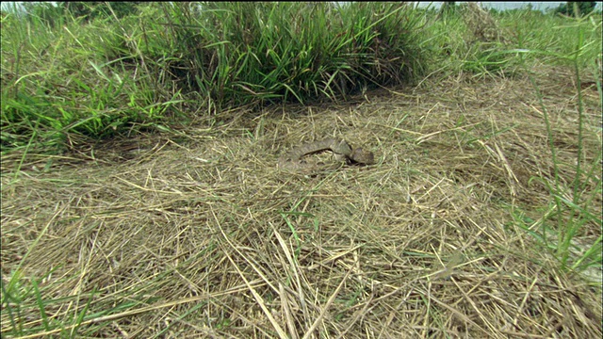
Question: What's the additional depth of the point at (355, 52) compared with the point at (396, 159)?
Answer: 24.5 cm

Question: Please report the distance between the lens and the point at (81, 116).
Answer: 101.5 cm

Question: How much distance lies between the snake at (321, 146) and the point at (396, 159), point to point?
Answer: 19.6 cm

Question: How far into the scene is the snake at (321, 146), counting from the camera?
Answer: 101.0 cm

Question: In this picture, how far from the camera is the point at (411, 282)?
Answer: 67.6 cm

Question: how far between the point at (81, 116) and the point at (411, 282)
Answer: 92.3 cm

